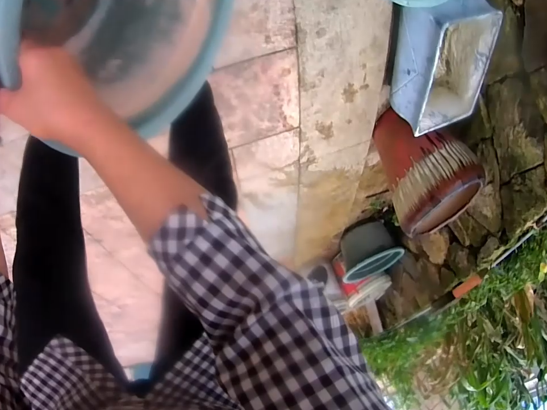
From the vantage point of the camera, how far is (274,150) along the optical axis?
1.094 m

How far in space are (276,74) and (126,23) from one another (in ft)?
1.338

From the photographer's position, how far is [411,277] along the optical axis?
1878mm

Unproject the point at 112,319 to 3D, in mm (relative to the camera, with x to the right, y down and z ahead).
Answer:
(-955, 759, 1969)

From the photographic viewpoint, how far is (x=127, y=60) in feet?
1.720

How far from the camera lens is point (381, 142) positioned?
1155 mm

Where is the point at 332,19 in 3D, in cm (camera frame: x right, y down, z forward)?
(16.7, -42.3, 74.8)

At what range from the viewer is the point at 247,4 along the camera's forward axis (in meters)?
0.638

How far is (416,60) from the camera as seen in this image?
0.788m

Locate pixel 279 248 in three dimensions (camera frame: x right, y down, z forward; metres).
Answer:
(0.038, 0.225, 1.819)

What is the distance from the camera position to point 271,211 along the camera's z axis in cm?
144.1

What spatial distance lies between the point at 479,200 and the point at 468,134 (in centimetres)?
22.6

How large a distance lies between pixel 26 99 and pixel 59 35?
0.373 meters

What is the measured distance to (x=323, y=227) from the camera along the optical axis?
5.753 ft

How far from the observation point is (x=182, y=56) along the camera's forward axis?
498mm

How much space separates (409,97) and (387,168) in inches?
10.57
